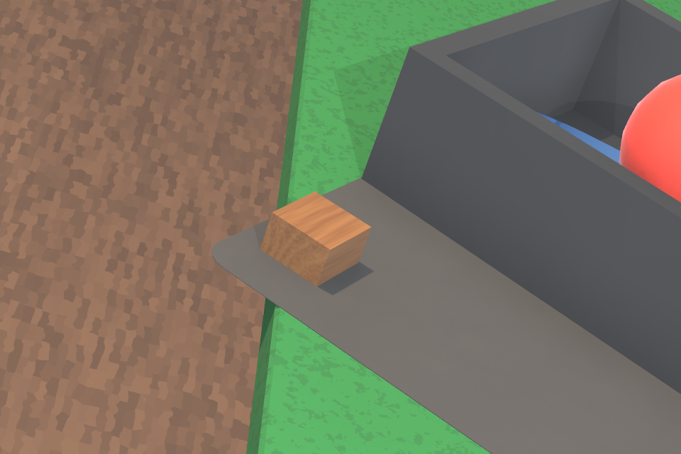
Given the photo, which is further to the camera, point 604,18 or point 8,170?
point 8,170

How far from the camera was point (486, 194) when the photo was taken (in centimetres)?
90.8

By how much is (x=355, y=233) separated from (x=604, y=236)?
114mm

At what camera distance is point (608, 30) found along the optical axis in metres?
1.06

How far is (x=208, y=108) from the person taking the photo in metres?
2.31

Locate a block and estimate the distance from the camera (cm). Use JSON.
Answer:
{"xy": [315, 238], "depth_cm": 84.8}

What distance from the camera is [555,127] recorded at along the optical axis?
2.913ft

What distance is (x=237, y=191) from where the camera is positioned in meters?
2.16

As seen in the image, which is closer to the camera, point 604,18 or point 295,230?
point 295,230

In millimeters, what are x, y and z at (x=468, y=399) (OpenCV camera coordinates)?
(54, 73, 816)

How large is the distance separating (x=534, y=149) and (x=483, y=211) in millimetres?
44

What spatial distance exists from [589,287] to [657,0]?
44.3 cm

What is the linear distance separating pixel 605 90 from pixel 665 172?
213 mm

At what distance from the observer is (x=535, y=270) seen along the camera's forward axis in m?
0.90

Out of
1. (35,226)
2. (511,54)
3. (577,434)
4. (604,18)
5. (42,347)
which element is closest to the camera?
(577,434)

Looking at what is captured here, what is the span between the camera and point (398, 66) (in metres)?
1.07

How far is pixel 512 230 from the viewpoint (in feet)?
2.97

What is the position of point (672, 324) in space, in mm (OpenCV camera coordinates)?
(149, 44, 866)
